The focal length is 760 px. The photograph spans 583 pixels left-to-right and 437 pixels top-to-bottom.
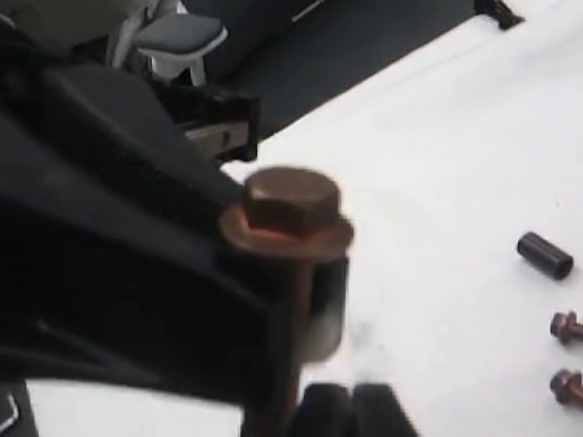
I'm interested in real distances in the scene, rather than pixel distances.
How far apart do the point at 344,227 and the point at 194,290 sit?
0.079 ft

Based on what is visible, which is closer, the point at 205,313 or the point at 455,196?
the point at 205,313

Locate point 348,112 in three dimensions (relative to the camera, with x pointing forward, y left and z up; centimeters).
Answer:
(69.0, -5.2, 9.7)

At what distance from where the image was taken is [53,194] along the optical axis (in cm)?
12.1

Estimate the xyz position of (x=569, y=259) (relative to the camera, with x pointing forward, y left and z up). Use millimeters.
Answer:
(448, -168, -25)

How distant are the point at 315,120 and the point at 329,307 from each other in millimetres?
591

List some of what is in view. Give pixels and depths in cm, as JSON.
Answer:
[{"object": "copper bolt", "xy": [292, 223], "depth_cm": 10.7}, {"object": "black sleeve", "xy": [548, 256], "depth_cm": 45.3}]

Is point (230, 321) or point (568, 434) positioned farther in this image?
point (568, 434)

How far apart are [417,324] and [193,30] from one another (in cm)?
85.1

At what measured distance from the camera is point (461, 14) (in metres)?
1.371

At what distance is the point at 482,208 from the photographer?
20.85 inches

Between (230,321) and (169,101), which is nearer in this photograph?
(230,321)

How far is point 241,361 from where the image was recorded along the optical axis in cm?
11.4

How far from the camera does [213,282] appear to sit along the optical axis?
0.366 ft

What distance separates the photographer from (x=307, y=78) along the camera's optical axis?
56.45 inches

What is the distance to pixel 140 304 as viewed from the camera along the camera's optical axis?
0.121 meters

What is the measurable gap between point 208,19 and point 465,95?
2.183 feet

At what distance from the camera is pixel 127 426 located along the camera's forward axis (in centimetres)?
50.8
